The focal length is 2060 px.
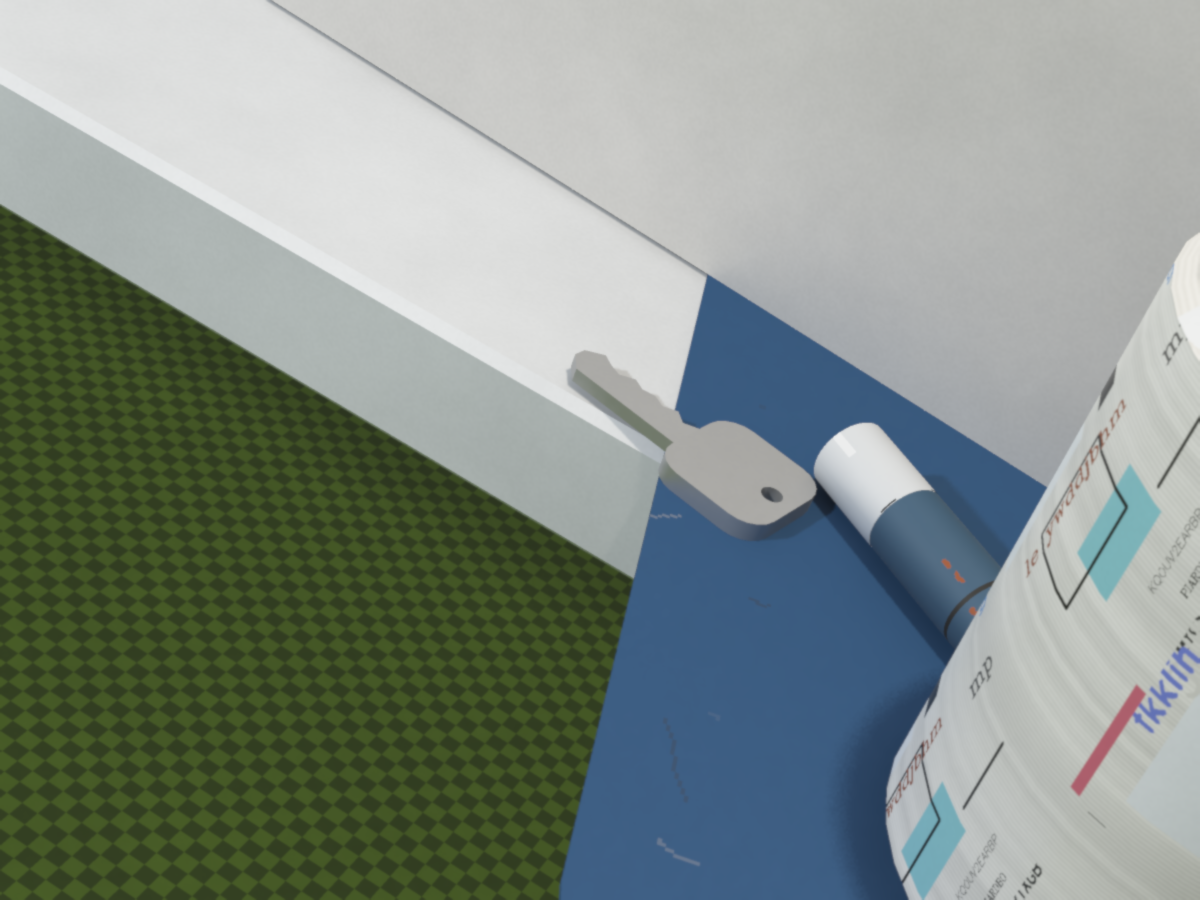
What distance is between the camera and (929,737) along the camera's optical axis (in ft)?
0.931

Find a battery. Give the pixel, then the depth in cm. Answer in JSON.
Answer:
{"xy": [908, 526], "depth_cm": 34.0}

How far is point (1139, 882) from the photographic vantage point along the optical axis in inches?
9.78

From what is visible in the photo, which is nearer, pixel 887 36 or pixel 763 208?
pixel 887 36

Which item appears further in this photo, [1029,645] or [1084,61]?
[1084,61]

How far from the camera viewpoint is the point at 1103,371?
36.9 centimetres

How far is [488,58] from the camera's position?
0.416m

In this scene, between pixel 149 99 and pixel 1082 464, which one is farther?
pixel 149 99

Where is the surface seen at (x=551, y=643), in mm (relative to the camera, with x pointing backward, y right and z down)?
(-1349, -32, 127)

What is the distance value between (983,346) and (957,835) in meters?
0.132

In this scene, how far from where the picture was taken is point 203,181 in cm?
37.9

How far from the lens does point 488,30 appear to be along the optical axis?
0.413m

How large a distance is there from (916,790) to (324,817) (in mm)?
929

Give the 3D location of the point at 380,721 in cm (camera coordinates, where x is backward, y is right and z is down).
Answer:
(-124.7, -13.3, 16.5)

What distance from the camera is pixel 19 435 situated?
1349mm

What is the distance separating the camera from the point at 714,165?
39.7 centimetres

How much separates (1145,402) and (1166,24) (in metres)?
0.120

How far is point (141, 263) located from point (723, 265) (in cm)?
11.2
